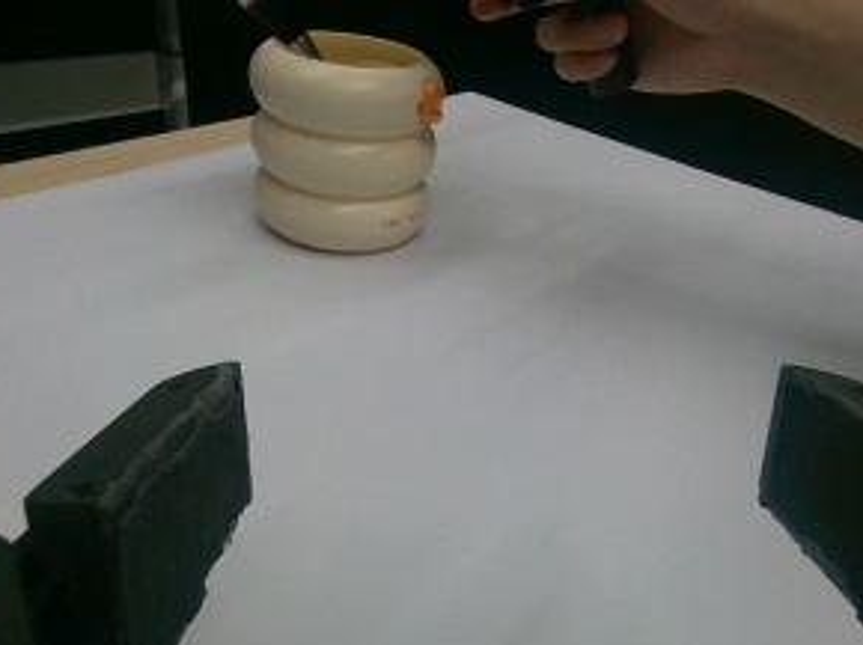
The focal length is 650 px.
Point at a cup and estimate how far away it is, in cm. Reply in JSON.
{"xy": [349, 102], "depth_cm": 31.1}
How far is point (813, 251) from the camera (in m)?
0.47
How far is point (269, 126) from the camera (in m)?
0.34
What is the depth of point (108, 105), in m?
1.65
